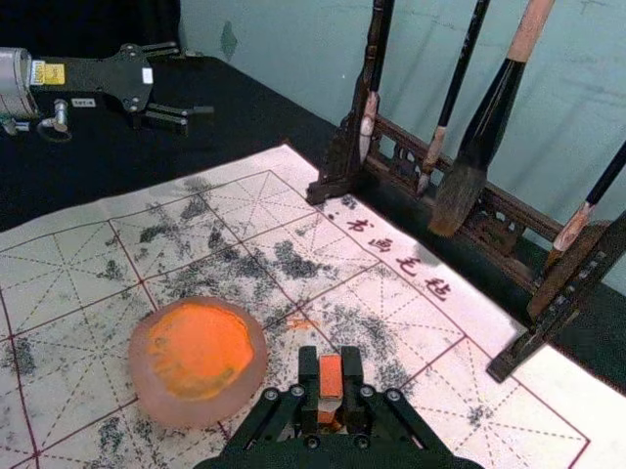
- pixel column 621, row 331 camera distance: 329 millimeters
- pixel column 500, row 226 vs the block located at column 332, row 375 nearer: The block located at column 332, row 375
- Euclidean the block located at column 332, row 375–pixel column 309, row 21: 554 millimeters
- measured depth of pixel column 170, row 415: 242 millimeters
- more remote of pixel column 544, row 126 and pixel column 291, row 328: Pixel column 544, row 126
